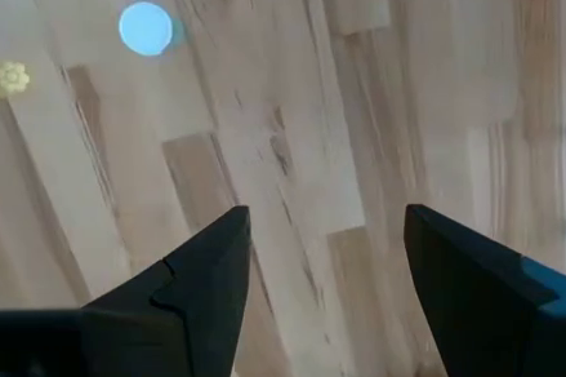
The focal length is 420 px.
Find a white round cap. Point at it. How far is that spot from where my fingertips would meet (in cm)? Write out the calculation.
Where the fingertips would meet: at (336, 222), depth ≈ 10.9 cm
White round cap: at (147, 29), depth ≈ 21.8 cm
Ahead = object depth - fingertip depth = 21.8 - 10.9 = 10.9 cm
Right of the fingertips ≈ -8.8 cm
Down from the fingertips ≈ -8.3 cm
Distance = sqrt(ahead^2 + right^2 + down^2) = sqrt(10.9^2 + (-8.8)^2 + (-8.3)^2) = 16.3 cm
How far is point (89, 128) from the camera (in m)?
0.288
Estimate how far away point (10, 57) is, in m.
0.270
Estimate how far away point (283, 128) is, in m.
0.302
